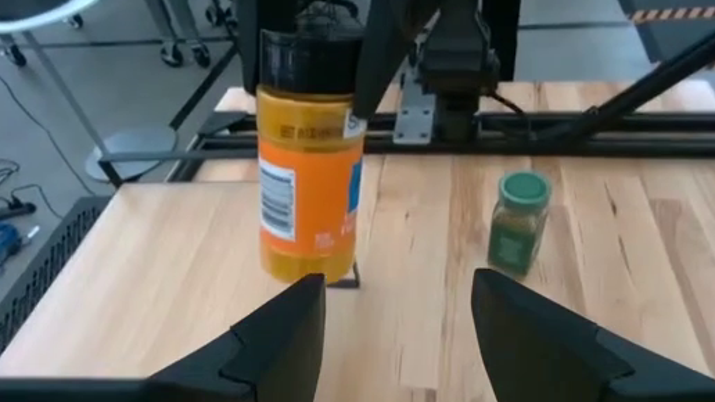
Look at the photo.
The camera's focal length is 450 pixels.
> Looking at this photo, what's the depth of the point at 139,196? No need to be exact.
393 mm
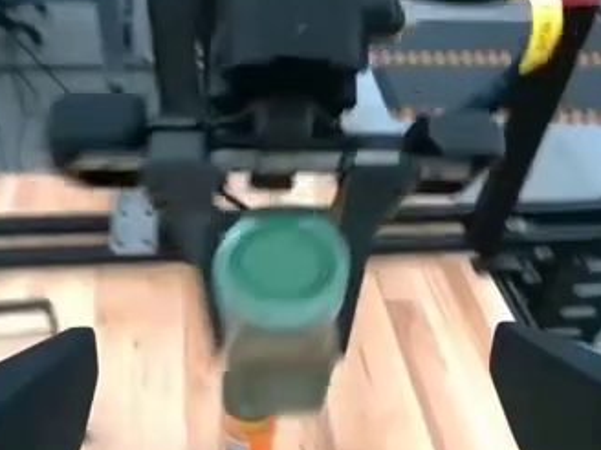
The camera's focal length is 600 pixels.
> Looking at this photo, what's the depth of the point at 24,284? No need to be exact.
635 mm
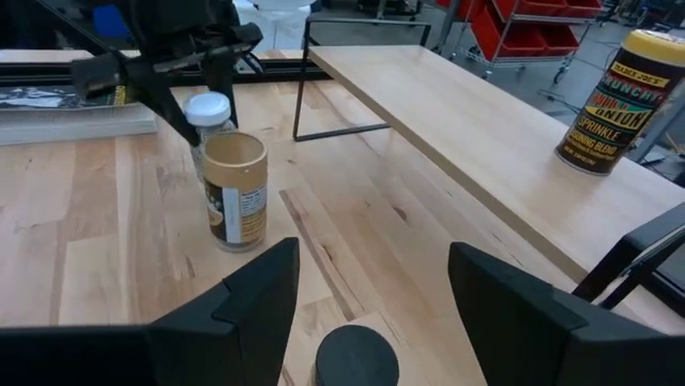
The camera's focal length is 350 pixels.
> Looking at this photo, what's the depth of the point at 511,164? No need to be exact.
293 mm
